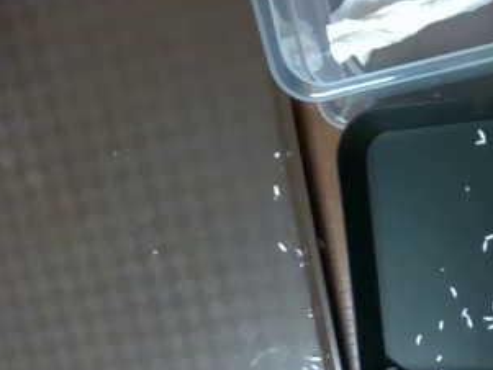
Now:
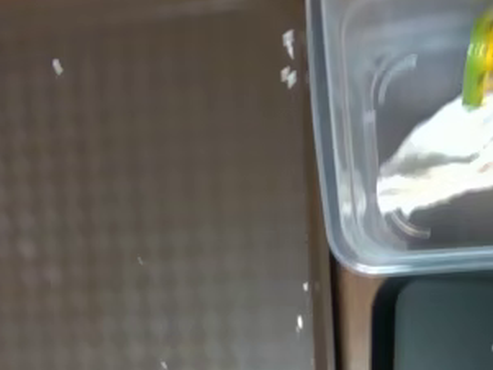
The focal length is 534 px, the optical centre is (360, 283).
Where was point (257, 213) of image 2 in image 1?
[220, 88]
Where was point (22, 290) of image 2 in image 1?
[10, 200]
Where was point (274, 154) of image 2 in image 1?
[226, 24]
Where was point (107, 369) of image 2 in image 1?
[103, 264]
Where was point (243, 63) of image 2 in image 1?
out of view
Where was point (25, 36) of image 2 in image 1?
out of view
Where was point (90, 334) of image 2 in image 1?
[82, 233]
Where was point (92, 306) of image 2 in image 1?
[78, 206]
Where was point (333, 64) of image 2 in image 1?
out of view
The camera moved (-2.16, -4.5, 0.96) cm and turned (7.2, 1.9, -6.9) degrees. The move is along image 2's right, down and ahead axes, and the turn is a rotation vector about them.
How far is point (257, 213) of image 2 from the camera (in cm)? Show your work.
Match in image 1: (220, 88)
Lens distortion: small
Without the rotation = (220, 88) rotated by (-7.2, -1.9, 6.9) degrees = (227, 144)
Disparity in y = 144 - 213 = -69 px
Pixels from centre = 144 - 283 = -139 px
Depth = (focal length * move down - pixels from centre * move ahead) / disparity = (534 * (-4.5) - (-139) * 0.96) / (-69) = (-2403 - (-133.44)) / (-69) = -2269.56 / (-69) = 32.9 cm
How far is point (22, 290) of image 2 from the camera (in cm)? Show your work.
Match in image 1: (10, 200)
Lens distortion: small
Without the rotation = (10, 200) rotated by (-7.2, -1.9, 6.9) degrees = (-1, 224)
Disparity in y = 224 - 290 = -66 px
Pixels from centre = 224 - 283 = -59 px
Depth = (focal length * move down - pixels from centre * move ahead) / disparity = (534 * (-4.5) - (-59) * 0.96) / (-66) = (-2403 - (-56.64)) / (-66) = -2346.36 / (-66) = 35.6 cm
